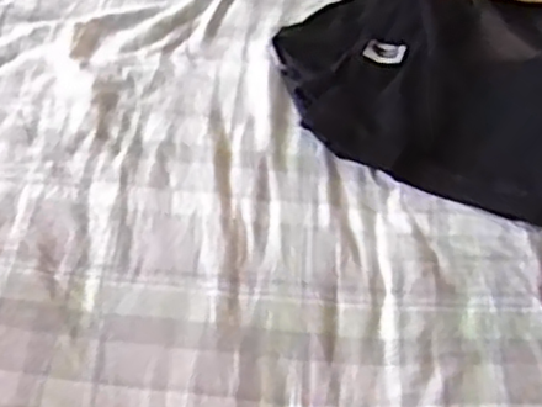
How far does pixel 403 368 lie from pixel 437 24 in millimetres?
381

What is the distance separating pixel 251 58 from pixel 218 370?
14.11 inches

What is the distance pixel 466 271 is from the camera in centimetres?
65.3

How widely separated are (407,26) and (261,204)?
25.7 cm

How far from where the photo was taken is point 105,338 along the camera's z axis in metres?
0.616

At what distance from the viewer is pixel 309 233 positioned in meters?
0.681

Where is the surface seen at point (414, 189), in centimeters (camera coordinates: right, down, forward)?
(12.7, -1.2, 72.3)

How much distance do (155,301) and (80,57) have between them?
314 millimetres

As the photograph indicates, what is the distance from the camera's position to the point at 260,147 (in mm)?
755

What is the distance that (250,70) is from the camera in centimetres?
83.2

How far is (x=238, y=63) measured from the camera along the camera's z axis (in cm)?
84.4

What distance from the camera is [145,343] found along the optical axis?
615 millimetres

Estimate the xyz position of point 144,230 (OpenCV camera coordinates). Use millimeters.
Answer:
(-99, 22, 684)

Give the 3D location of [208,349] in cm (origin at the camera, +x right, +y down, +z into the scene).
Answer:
(-4.4, 10.7, 61.0)

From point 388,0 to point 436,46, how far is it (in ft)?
0.306

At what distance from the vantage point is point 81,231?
0.685 meters

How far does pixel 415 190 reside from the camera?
72.2 centimetres
